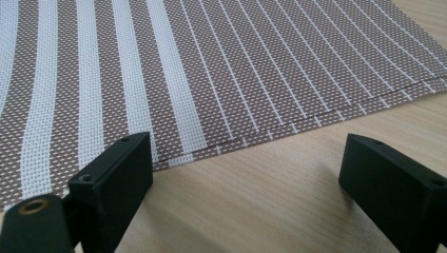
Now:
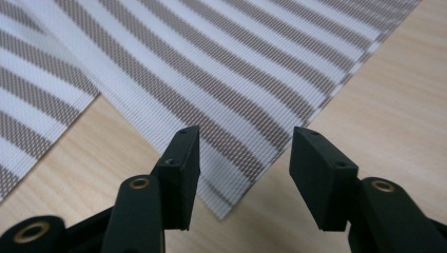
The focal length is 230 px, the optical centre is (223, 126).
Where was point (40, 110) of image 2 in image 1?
out of view
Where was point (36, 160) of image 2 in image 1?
out of view
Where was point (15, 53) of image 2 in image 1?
out of view
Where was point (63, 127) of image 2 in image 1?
out of view
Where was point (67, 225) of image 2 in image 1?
out of view
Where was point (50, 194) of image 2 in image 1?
out of view
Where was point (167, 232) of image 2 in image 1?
out of view
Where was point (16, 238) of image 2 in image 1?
on the gripper
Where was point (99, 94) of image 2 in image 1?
out of view
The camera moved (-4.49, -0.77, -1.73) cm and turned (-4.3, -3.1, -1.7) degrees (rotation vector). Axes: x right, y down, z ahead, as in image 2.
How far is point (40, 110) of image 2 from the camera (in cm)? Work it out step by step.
Match in image 1: out of view, so can't triangulate
Depth by eye: about 13.8 cm
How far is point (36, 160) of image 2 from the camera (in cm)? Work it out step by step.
Match in image 1: out of view, so can't triangulate
Depth by eye: about 12.6 cm
